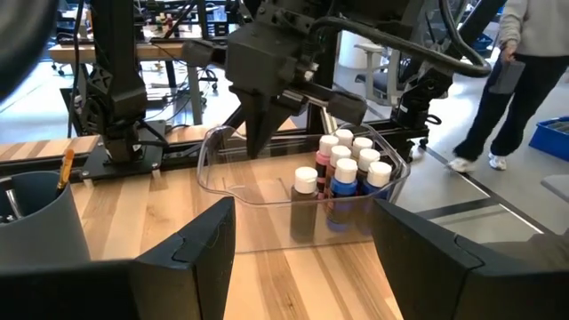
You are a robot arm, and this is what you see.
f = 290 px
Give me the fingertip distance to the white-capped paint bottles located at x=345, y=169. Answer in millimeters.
252 mm

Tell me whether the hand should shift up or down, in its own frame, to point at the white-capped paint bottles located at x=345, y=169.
down

